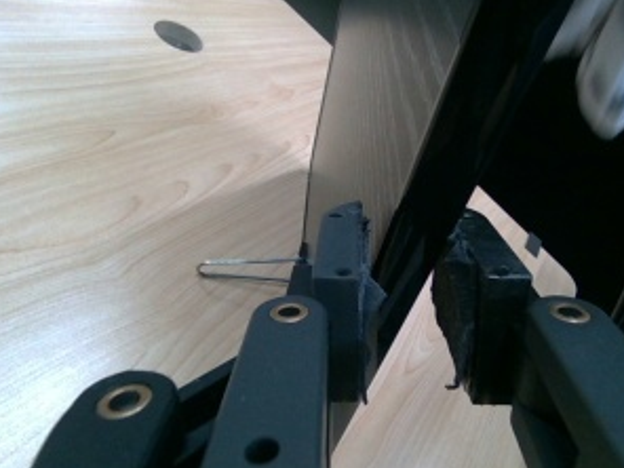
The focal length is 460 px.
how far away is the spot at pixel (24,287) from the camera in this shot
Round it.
0.26 m
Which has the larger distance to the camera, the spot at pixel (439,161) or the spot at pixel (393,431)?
the spot at pixel (393,431)
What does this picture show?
A black two-jaw gripper reaches toward a dark wood-grain panel or box with a thin metal loop beside it, above a pale wooden surface.
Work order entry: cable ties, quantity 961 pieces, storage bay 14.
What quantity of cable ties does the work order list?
The work order lists 961 pieces.
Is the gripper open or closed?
The gripper is open, with a gap between its two jaws.
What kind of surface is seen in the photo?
It is a light-coloured surface with a wood grain.
